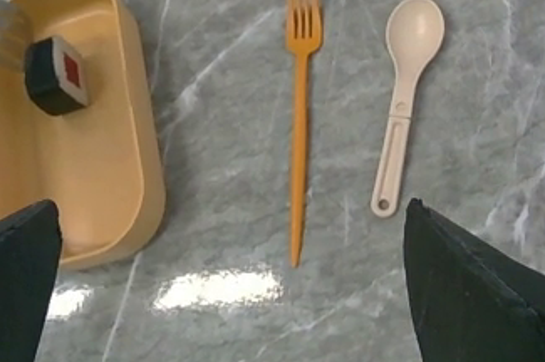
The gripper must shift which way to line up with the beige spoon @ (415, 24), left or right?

right

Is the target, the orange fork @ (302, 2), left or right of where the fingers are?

right

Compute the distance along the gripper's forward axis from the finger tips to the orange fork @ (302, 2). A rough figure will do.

26 cm

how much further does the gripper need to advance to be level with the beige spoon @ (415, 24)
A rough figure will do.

22 cm

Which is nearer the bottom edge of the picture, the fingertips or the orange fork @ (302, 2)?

the fingertips

